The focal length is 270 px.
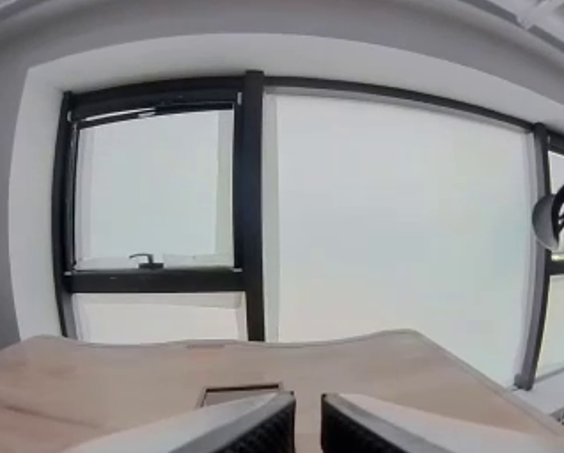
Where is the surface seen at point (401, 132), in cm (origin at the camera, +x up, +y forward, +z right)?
(47.5, 121.9, 57.6)

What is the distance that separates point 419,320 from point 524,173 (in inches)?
43.49

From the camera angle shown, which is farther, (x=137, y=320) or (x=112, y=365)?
(x=137, y=320)

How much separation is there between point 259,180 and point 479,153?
1.18 m

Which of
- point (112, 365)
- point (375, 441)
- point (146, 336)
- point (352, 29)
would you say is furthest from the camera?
point (146, 336)

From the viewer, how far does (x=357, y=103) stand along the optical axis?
1221 mm

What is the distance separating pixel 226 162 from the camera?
1.19m

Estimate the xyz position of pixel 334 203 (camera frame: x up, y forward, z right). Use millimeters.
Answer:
(107, 1197, 235)

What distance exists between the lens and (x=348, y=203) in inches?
47.17

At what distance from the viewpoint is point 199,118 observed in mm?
1179

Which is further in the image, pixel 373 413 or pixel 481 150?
pixel 481 150

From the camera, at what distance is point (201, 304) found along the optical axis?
1.13 metres

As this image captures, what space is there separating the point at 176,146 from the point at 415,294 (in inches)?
52.23

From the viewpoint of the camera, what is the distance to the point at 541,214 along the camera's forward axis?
529mm

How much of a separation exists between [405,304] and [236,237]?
859 mm

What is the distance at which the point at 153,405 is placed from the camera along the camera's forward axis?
1.431 ft

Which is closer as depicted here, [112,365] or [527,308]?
[112,365]

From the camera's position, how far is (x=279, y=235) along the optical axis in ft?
3.89

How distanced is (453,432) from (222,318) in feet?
3.87

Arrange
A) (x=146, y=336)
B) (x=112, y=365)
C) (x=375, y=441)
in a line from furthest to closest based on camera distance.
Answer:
(x=146, y=336) > (x=112, y=365) > (x=375, y=441)

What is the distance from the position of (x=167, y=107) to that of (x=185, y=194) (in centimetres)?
40.2

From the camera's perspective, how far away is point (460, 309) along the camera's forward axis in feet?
3.90

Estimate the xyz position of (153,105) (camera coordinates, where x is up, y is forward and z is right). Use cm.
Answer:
(55.1, 113.6, -58.1)
